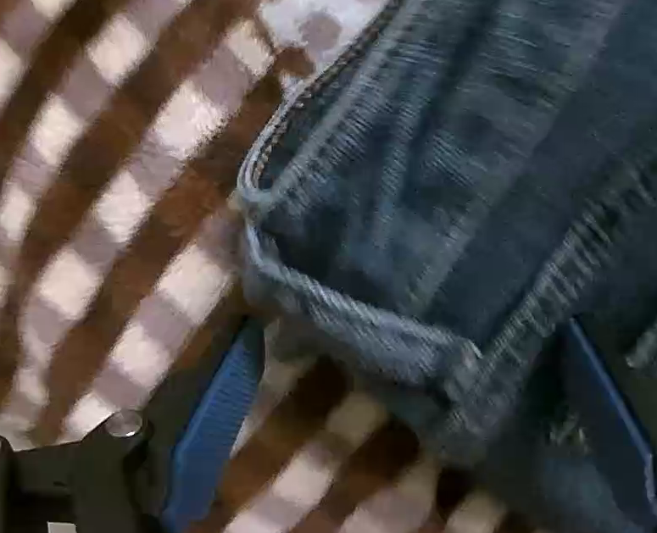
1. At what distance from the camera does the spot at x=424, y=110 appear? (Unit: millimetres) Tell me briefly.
From the viewpoint of this photo, the spot at x=424, y=110 is 114 mm away.
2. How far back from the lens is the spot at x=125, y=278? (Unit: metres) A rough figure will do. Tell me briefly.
The camera is separated from the spot at x=125, y=278 by 0.13 m.
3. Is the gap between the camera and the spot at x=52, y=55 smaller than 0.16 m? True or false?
true
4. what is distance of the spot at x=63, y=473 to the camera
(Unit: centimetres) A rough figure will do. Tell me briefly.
The camera sees the spot at x=63, y=473 at a depth of 7 cm.
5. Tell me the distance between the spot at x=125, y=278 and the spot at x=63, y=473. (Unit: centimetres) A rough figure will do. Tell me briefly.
Measured in 3D, the distance from the spot at x=125, y=278 to the spot at x=63, y=473 is 7 cm.
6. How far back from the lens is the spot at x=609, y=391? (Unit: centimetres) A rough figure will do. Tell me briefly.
The spot at x=609, y=391 sits 8 cm from the camera.
